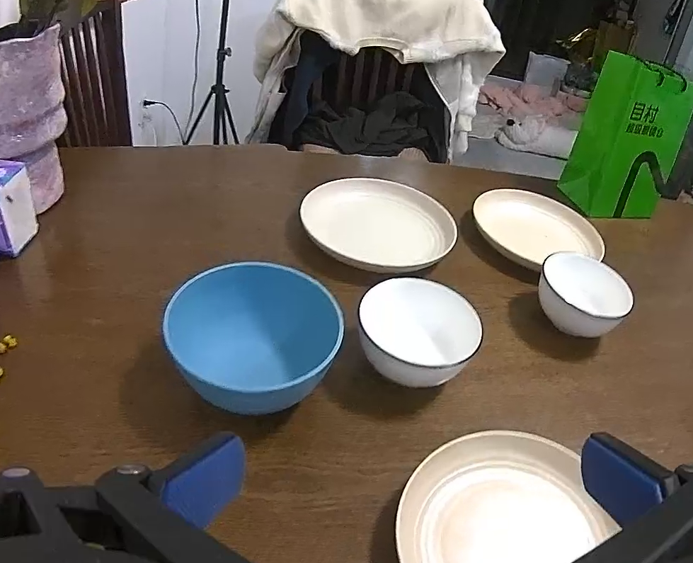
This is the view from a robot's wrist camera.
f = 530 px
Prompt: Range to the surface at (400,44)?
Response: It's 4.7 feet away.

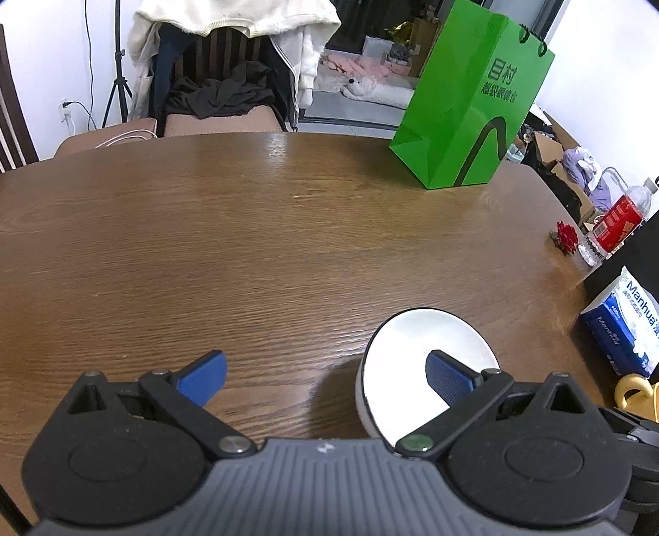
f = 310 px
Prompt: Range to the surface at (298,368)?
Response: It's 0.8 feet away.

